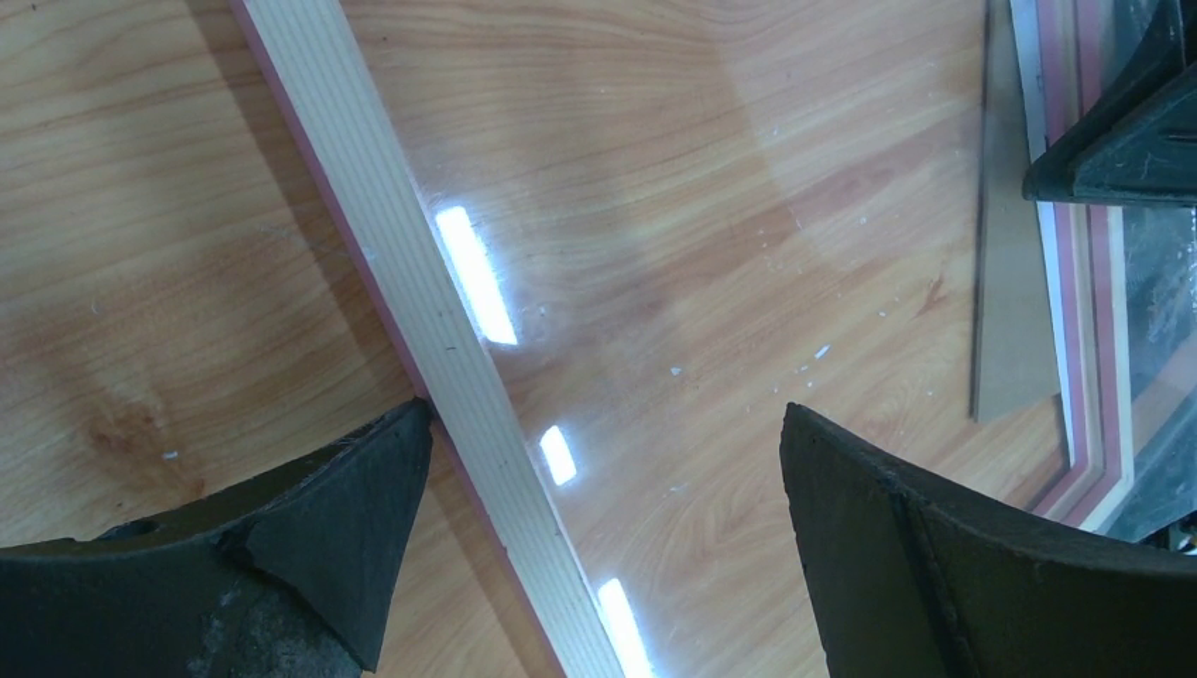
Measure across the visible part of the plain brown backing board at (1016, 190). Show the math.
Physical size ≈ 17.1 cm
Edges: (1016, 57), (1016, 408)
Apparent size = 408 - 57 = 351 px
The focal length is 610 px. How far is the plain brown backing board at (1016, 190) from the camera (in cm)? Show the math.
Distance from the camera = focal length · physical size / apparent size = 610 · 17.1 / 351 = 29.7 cm
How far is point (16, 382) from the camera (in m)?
0.12
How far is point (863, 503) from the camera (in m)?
0.10
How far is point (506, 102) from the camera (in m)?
0.16
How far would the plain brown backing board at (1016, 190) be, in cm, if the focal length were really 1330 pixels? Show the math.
Distance from the camera = focal length · physical size / apparent size = 1330 · 17.1 / 351 = 64.8 cm
